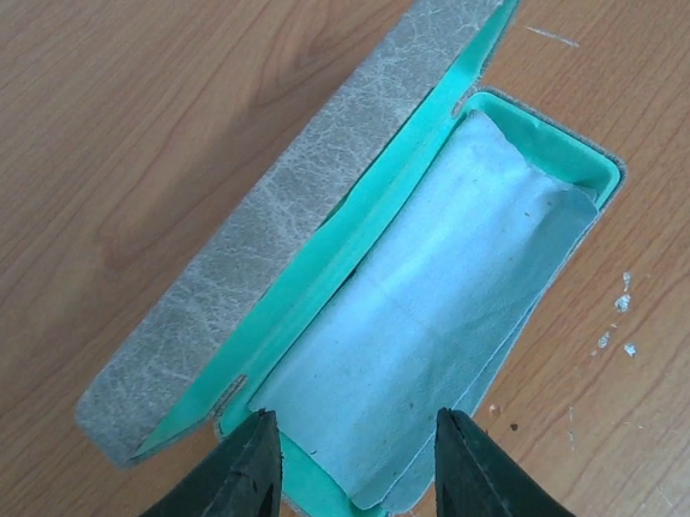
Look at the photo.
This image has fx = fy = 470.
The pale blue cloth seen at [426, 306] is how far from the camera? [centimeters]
The pale blue cloth seen at [426, 306] sits 17.1 centimeters from the camera.
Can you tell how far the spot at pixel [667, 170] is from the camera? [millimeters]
The depth of the spot at pixel [667, 170] is 180 millimeters.
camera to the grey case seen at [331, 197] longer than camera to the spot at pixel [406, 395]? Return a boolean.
false
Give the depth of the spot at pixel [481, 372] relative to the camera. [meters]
The range from the camera to the spot at pixel [481, 372] is 0.147 meters.
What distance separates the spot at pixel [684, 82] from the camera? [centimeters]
The distance from the camera to the spot at pixel [684, 82] is 19.0 centimeters.
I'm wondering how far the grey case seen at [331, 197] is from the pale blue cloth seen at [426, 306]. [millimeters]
The real-world distance between the pale blue cloth seen at [426, 306] and the grey case seen at [331, 197] is approximately 81 millimeters.
